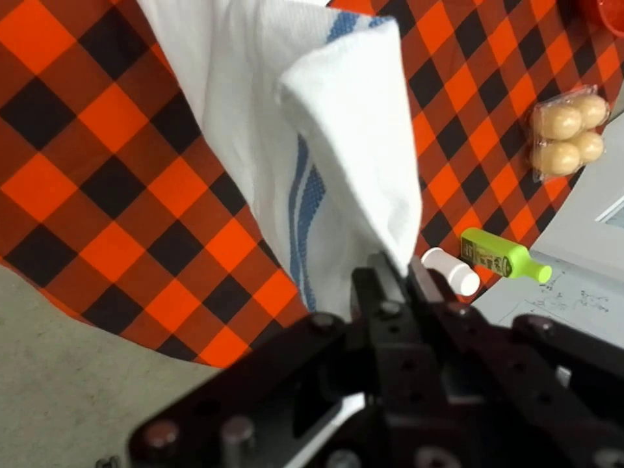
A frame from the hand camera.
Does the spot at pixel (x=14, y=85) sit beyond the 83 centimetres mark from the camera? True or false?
False.

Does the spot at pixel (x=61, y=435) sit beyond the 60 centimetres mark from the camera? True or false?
True.

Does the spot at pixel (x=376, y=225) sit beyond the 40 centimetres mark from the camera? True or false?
False.

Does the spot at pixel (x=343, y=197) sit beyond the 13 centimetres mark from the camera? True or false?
True.

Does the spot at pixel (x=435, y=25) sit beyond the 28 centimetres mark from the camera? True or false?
True.

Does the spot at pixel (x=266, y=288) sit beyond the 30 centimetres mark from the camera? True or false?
True.

